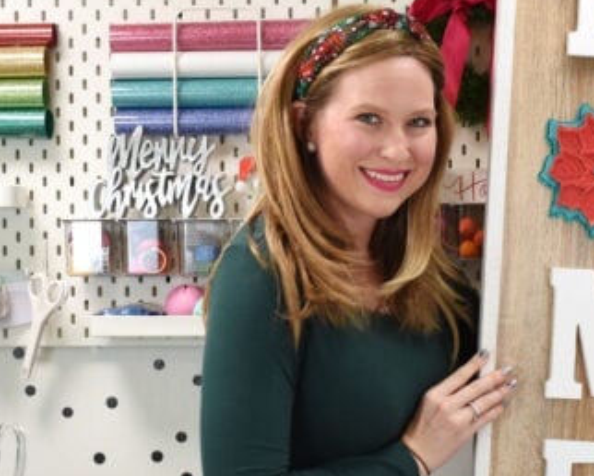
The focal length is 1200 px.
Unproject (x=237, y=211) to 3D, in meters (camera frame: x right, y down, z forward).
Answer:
(-0.13, -0.06, 2.68)

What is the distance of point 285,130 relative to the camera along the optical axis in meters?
1.95

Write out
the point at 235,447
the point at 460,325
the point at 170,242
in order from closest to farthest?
1. the point at 235,447
2. the point at 460,325
3. the point at 170,242

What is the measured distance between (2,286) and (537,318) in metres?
1.25

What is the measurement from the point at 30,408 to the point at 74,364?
143 millimetres

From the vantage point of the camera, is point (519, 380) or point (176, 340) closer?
point (519, 380)

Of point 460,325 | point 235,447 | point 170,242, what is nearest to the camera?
point 235,447

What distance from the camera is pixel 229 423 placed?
1829mm

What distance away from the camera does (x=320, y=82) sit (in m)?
1.96

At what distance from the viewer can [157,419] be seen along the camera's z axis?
2715 millimetres

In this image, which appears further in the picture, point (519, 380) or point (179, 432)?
point (179, 432)

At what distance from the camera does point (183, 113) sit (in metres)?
2.63

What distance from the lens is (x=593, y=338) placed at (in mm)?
2032

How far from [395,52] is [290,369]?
545 millimetres

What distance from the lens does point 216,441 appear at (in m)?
1.84

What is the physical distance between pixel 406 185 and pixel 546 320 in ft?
1.16

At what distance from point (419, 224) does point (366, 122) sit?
222 millimetres

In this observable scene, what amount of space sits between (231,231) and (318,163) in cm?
66

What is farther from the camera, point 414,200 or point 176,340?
point 176,340

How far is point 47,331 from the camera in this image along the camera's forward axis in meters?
2.71

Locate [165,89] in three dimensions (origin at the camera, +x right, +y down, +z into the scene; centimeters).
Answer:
(-29, -32, 262)

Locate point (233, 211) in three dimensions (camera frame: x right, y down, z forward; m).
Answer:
(-0.14, -0.06, 2.68)

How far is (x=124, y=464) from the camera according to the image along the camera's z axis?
272 cm
